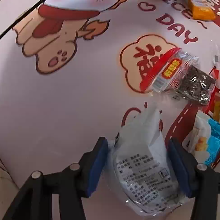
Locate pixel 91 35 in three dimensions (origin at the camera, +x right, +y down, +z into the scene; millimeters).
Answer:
(-31, -103, 171)

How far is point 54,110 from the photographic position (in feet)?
0.519

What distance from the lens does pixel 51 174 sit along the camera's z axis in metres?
0.080

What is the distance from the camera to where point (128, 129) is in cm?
10.7

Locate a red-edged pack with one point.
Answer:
[166,71]

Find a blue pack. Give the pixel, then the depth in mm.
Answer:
(209,138), 113 mm

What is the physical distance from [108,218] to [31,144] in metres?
0.132

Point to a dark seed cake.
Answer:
(198, 84)

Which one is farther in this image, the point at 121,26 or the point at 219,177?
the point at 121,26

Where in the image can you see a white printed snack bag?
(146, 165)

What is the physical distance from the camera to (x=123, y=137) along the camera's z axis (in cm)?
10.6

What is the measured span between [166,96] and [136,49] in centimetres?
7.3

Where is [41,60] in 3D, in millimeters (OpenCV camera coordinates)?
(-101, -68, 171)

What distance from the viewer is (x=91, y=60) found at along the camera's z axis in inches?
6.47

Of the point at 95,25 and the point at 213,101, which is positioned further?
the point at 95,25

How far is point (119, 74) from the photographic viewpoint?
15.9 cm

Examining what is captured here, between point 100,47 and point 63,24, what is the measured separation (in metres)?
0.085

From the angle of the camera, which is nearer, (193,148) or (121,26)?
(193,148)

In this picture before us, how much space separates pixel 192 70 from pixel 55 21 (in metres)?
0.220

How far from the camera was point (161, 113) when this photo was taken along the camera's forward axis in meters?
0.148

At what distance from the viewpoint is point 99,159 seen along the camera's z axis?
0.094 meters
